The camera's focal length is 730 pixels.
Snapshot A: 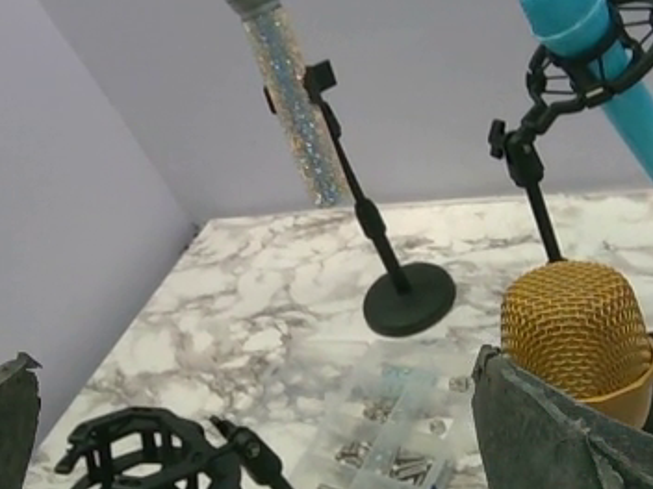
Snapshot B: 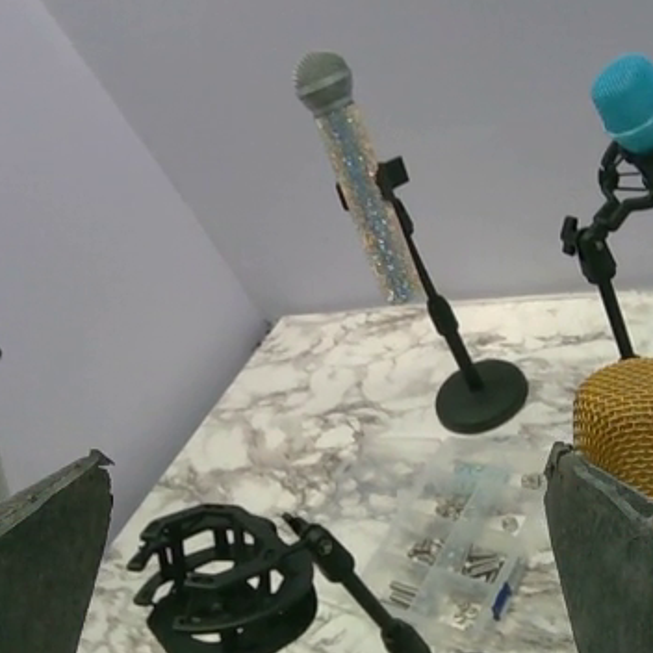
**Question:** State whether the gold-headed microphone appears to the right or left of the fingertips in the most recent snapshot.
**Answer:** right

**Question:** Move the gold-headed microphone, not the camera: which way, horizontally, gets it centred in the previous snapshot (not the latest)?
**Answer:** left

